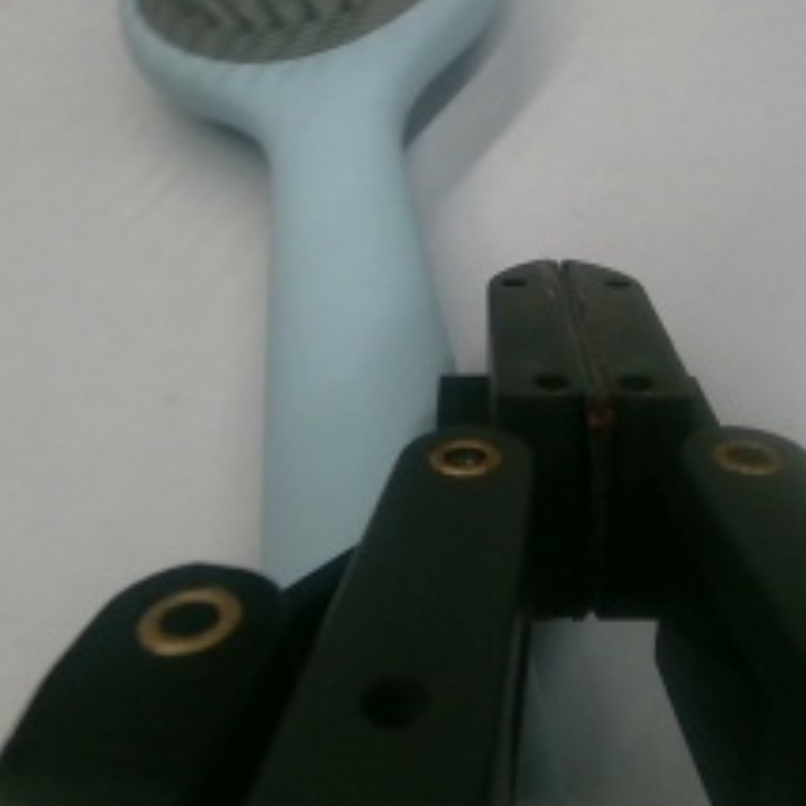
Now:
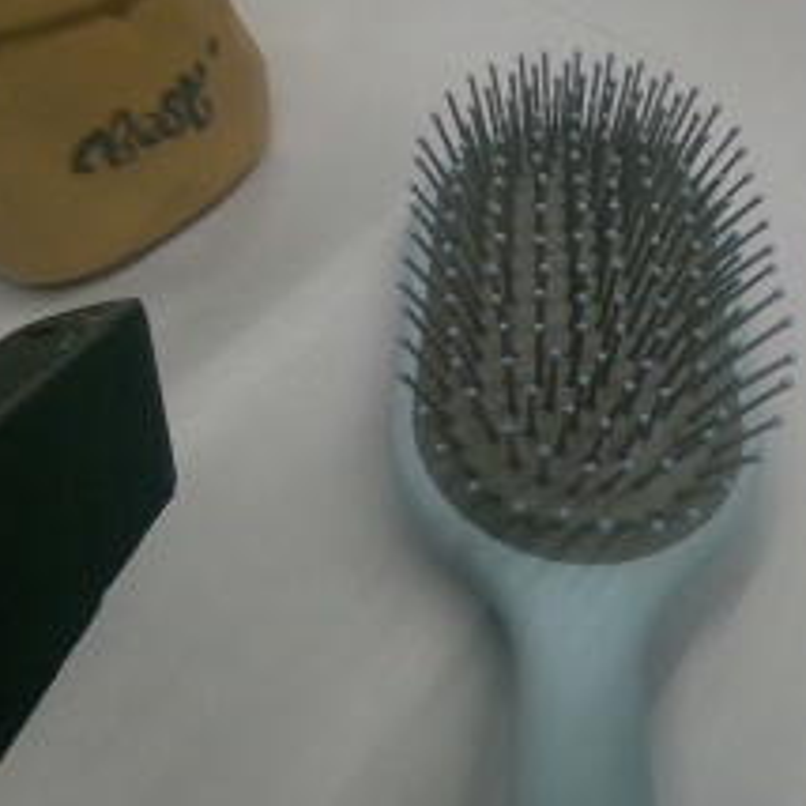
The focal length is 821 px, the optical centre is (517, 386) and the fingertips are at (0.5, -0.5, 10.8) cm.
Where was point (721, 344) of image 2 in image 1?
out of view
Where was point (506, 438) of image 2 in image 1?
out of view
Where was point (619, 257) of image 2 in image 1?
out of view
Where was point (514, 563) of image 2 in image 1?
[235, 73]
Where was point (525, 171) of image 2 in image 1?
out of view
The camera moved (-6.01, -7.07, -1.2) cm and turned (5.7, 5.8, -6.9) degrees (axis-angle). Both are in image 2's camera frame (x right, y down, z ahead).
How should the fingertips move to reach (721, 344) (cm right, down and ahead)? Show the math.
In image 1: out of view, so can't triangulate
Depth ≈ 14.9 cm
Right of the camera = (x - centre x) * depth / focal length = (721 - 517) * 14.9 / 821 = 3.7 cm
Down from the camera = (y - centre y) * depth / focal length = (344 - 386) * 14.9 / 821 = -0.8 cm
Offset = (right, down, depth) - fingertips = (3.7, -0.8, 14.9) - (0.5, -0.5, 10.8) = (3.2, -0.3, 4.1) cm
Is that point where the fingertips would close? no
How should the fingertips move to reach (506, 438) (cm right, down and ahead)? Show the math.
In image 1: out of view, so can't triangulate
Depth ≈ 13.9 cm
Right of the camera = (x - centre x) * depth / focal length = (506 - 517) * 13.9 / 821 = -0.2 cm
Down from the camera = (y - centre y) * depth / focal length = (438 - 386) * 13.9 / 821 = 0.9 cm
Offset = (right, down, depth) - fingertips = (-0.2, 0.9, 13.9) - (0.5, -0.5, 10.8) = (-0.7, 1.4, 3.1) cm
Is that point where the fingertips would close? no
